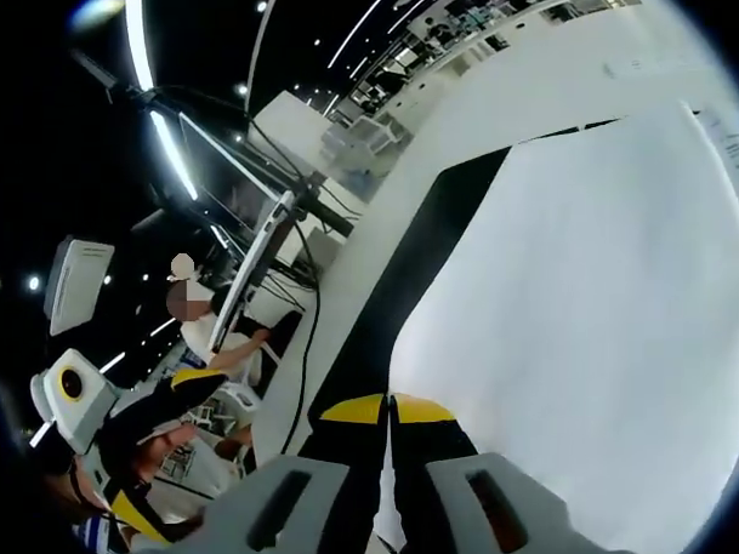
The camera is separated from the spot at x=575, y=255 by 10 cm.
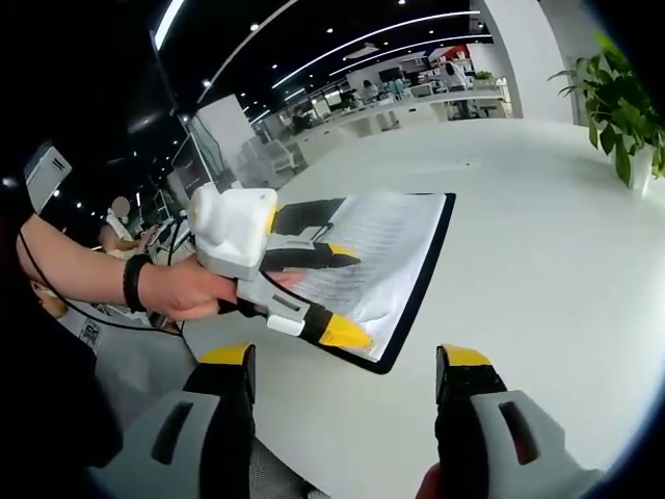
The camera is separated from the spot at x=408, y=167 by 51 cm.
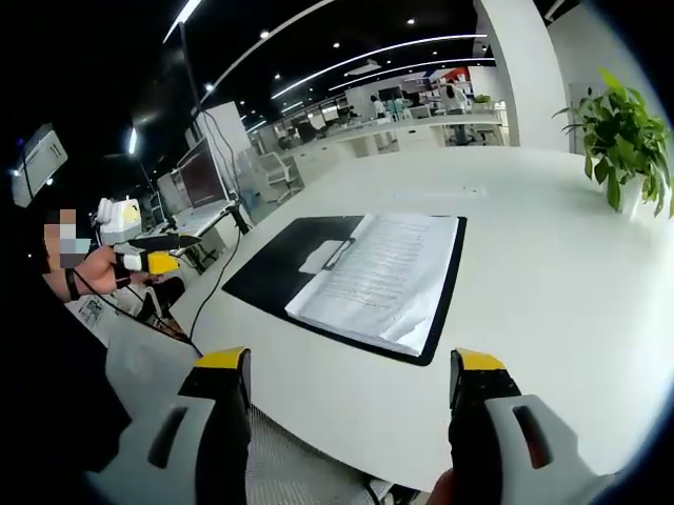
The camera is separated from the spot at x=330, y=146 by 255 cm.
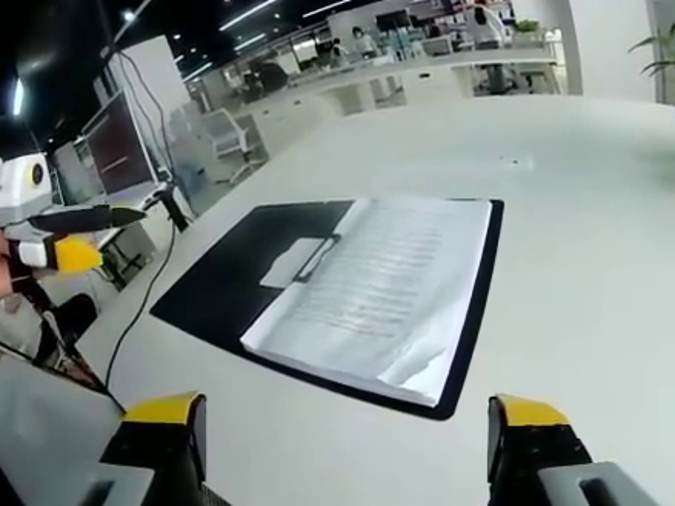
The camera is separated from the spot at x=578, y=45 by 158 cm.
